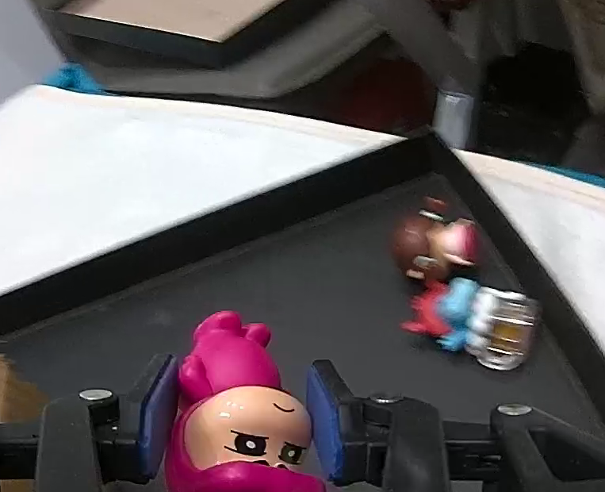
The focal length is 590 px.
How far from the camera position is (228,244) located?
1.140 feet

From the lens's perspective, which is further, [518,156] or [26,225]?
[518,156]

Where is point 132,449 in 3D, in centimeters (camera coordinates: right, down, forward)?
(-2.7, 3.4, 9.0)

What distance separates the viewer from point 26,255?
42.7cm

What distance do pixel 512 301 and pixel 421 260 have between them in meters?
0.050

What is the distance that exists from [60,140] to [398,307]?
16.32 inches

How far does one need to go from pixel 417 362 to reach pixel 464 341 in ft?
0.078

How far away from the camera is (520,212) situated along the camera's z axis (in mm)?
304

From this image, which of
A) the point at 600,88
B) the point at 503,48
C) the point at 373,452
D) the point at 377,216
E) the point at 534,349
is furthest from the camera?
the point at 503,48

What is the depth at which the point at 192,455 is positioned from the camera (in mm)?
114

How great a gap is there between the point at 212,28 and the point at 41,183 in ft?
0.936

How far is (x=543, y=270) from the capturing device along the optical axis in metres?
0.245

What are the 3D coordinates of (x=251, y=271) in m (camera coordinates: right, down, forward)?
(-0.029, 0.015, 0.336)

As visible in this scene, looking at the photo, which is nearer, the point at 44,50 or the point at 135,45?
the point at 135,45

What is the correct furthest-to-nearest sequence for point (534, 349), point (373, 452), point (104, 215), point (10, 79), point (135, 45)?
point (10, 79) → point (135, 45) → point (104, 215) → point (534, 349) → point (373, 452)

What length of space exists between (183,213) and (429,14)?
339 millimetres

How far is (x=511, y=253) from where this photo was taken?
0.277m

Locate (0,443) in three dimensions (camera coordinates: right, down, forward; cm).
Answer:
(-4.8, 3.2, 8.2)

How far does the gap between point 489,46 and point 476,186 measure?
19.69 inches

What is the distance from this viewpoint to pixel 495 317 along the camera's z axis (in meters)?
0.250

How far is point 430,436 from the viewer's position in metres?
0.084

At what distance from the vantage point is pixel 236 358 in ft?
0.418

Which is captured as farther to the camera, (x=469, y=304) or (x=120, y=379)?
(x=120, y=379)
